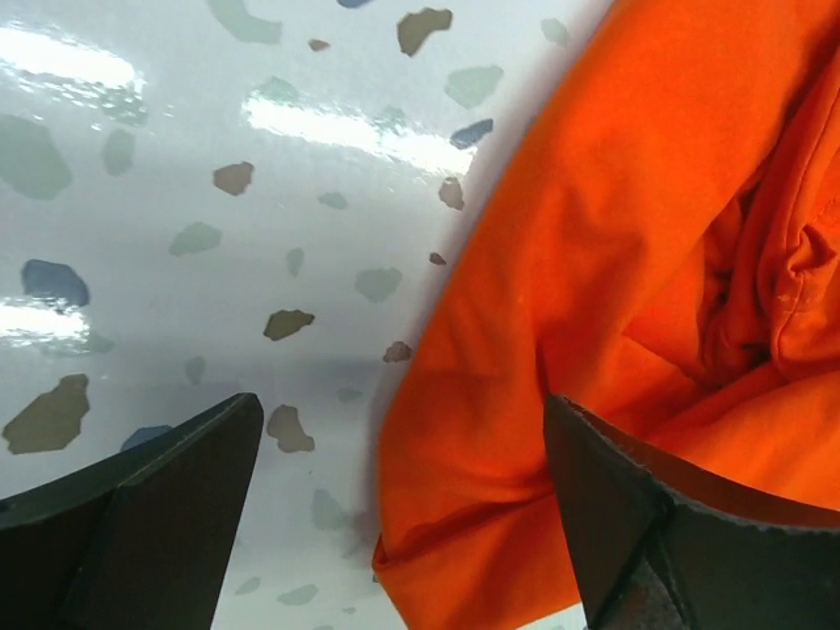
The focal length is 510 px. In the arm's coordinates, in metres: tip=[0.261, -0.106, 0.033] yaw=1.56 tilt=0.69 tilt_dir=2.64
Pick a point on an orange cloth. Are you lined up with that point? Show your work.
Orange cloth: at (646, 276)
Spot straight below the gripper: (374, 374)
Error right in the picture ≈ 0.081 m
Error up in the picture ≈ 0.034 m
Picture right, in the arm's axes = (cos(yaw), sin(yaw)) = (cos(1.56), sin(1.56)) = (0.011, 1.000)
Picture up, in the arm's axes = (-sin(yaw), cos(yaw)) = (-1.000, 0.011)
Move = error right · picture right + error up · picture up = 0.081 · (0.011, 1.000) + 0.034 · (-1.000, 0.011) = (-0.033, 0.081) m
Goal = tip + move = (0.261, -0.106) + (-0.033, 0.081) = (0.228, -0.025) m
Length of the move = √((-0.033)² + 0.081²) = 0.087 m
Lined up (within 0.02 m)? 0.087 ≥ 0.02, so no
